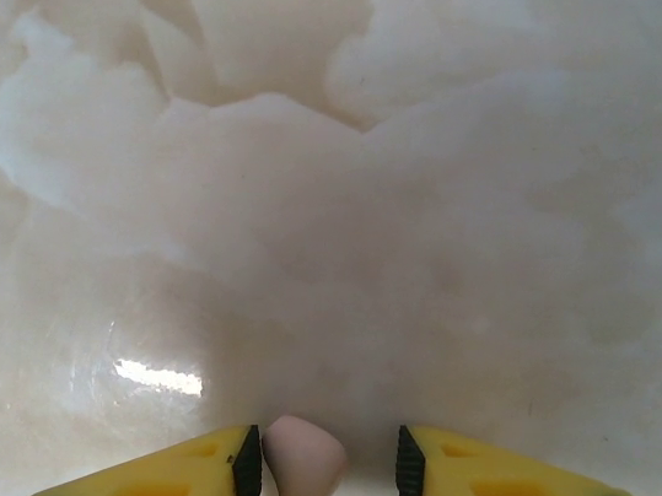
Prompt: I'm checking: point <359, 463> further than 6 cm from the camera? Return a boolean.
Response: true

Prompt: what is distance between point <264, 371> and point <70, 108>
Response: 5.9 cm

Prompt: From the camera, how far is point <107, 52>?
Response: 8.4 cm

Prompt: If I drew a straight line from point <386, 364> to point <107, 52>, how long would it be?
Response: 7.4 cm

